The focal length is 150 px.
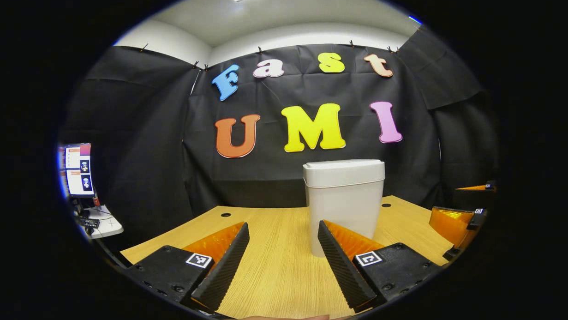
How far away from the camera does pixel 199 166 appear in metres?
0.819

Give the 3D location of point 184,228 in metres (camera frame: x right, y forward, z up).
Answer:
(-0.420, 0.454, -0.323)

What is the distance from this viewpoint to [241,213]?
0.700 m

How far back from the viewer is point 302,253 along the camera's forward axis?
341mm

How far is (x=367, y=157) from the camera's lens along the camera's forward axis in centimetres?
72.4

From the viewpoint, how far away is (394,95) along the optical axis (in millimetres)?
621

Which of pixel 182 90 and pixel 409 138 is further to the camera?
pixel 182 90

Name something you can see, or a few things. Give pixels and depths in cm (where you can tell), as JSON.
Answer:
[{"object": "small white side table", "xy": [103, 227]}, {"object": "white garbage bin", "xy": [344, 201], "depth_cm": 27.7}, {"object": "wooden desktop", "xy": [277, 265], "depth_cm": 28.8}, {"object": "monitor", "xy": [79, 170]}]

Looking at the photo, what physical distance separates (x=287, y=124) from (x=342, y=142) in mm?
328

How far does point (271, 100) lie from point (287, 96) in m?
0.102

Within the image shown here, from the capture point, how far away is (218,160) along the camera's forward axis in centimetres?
83.0

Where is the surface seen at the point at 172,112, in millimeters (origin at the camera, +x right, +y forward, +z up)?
(-754, 743, 367)

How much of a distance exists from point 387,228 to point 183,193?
3.604ft

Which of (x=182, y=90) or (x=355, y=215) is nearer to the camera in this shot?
(x=355, y=215)

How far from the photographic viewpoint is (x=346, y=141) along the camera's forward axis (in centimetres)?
75.8

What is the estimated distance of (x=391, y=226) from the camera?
371 millimetres

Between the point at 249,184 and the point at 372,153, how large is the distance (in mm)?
720

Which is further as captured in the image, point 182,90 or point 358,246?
point 182,90
